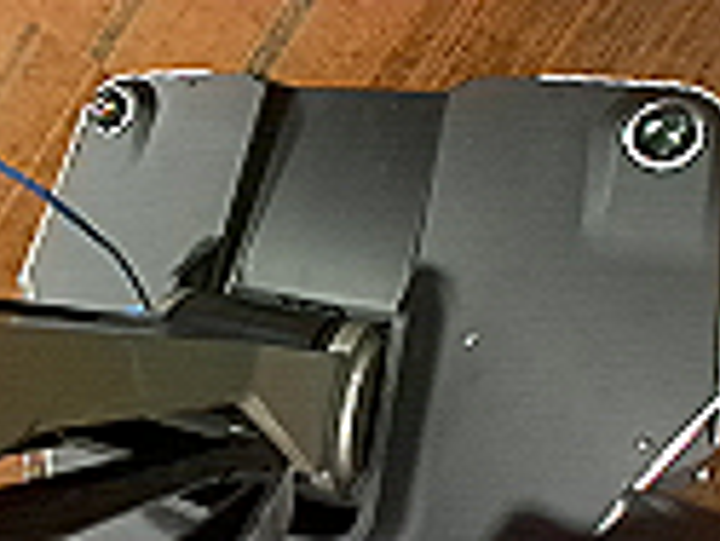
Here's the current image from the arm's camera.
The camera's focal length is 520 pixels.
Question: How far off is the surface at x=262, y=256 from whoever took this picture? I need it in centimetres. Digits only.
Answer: 50.3

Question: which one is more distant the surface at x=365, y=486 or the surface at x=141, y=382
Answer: surface at x=365, y=486

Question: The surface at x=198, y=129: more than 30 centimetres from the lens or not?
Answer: yep

